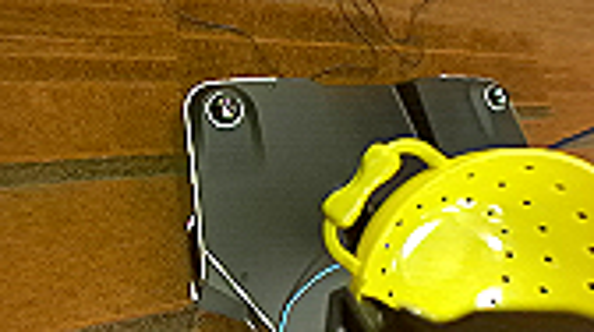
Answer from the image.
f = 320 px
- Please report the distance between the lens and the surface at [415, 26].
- 103.0 cm, roughly.
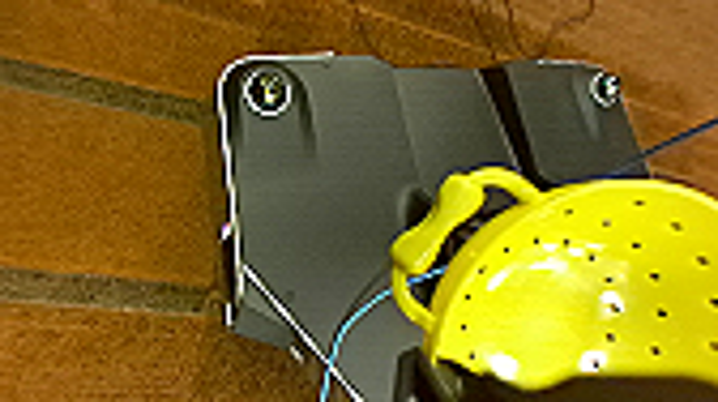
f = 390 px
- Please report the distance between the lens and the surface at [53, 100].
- 63.2 cm, roughly.
